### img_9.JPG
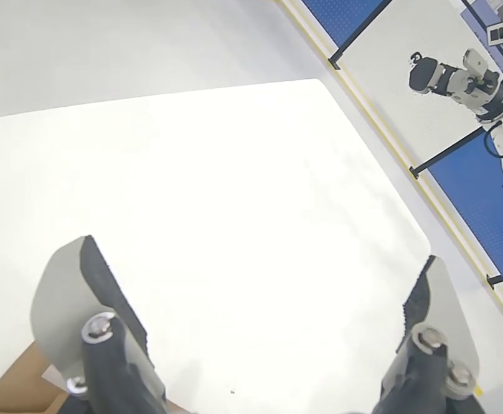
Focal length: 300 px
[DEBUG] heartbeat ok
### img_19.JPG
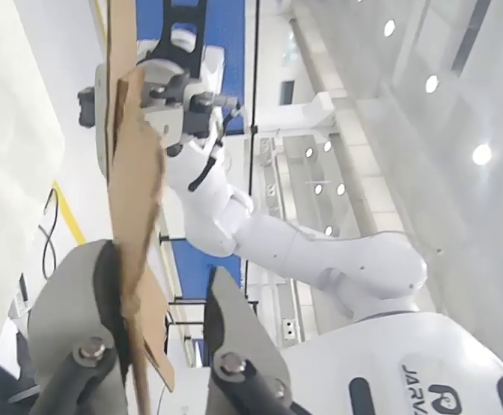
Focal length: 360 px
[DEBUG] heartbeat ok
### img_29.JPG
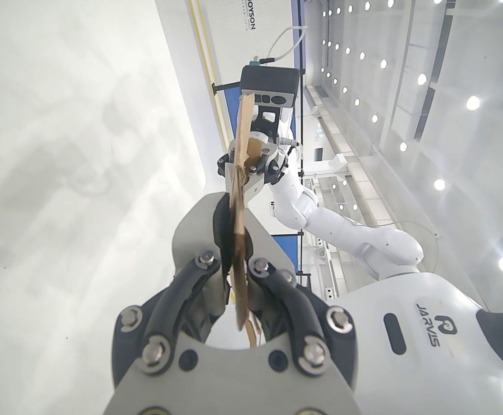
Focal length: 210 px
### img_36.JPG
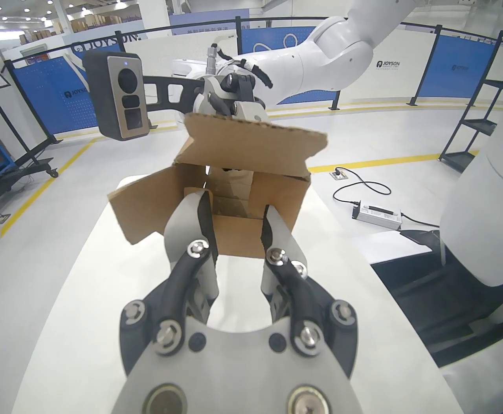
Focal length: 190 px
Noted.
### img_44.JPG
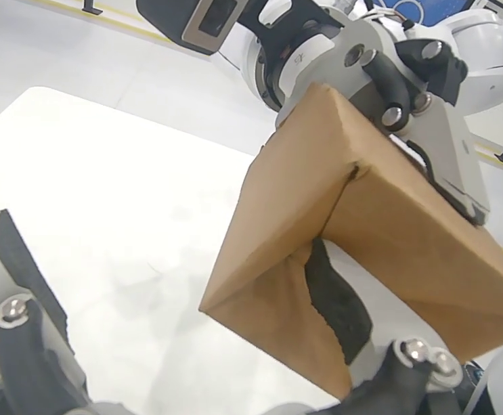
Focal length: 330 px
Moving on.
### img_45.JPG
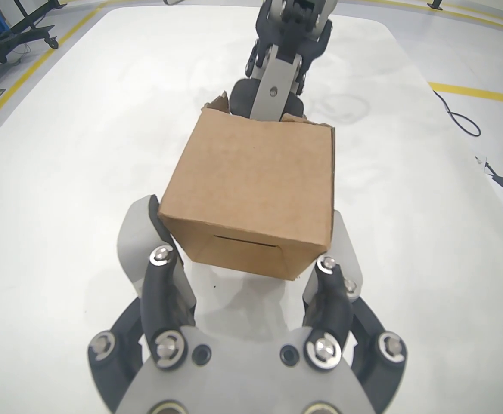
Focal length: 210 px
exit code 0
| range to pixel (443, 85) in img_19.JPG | 5.16 m |
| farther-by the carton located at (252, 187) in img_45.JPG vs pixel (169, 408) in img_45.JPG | 0.05 m |
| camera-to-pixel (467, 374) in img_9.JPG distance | 0.07 m |
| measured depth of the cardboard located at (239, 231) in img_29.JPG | 0.11 m |
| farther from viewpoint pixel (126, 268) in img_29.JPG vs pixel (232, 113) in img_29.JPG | Pixel (232, 113) in img_29.JPG |
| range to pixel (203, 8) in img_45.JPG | 0.41 m |
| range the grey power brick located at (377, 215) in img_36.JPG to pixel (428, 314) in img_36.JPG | 0.77 m |
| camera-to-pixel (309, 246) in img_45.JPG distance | 0.09 m |
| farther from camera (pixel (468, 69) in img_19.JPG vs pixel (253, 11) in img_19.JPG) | Pixel (468, 69) in img_19.JPG |
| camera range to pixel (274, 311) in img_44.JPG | 0.12 m |
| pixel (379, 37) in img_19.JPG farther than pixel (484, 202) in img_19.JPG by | 1.45 m |
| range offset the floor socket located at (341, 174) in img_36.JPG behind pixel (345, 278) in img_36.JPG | 1.30 m |
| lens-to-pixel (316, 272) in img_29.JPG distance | 5.08 m |
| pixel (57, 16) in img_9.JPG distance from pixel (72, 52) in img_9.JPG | 0.21 m |
